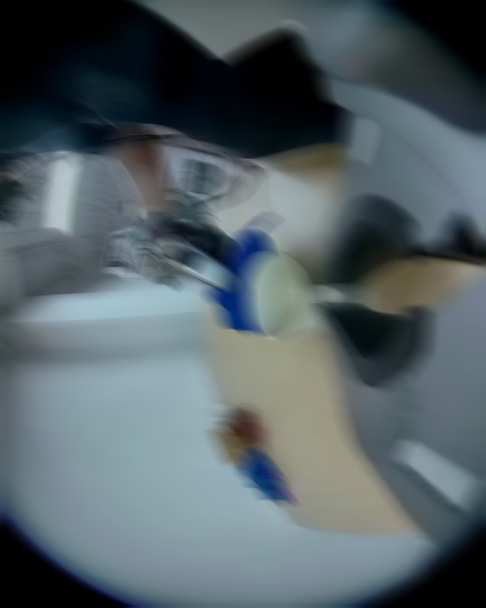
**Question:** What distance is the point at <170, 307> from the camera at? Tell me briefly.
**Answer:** Close to 1063mm.

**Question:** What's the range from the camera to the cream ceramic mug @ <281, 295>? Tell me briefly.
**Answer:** Close to 148mm.

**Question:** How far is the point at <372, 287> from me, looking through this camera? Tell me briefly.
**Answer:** Approximately 124mm.

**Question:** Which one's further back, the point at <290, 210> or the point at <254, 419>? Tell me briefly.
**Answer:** the point at <254, 419>

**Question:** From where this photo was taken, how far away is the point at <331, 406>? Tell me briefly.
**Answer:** Looks like 163mm.

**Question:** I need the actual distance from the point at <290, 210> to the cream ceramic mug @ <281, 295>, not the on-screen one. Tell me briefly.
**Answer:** I'd say 160mm.

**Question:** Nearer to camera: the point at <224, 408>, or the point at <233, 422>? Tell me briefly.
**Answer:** Pretty sure it's the point at <233, 422>.

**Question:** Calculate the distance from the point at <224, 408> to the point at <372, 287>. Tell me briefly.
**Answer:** About 621mm apart.

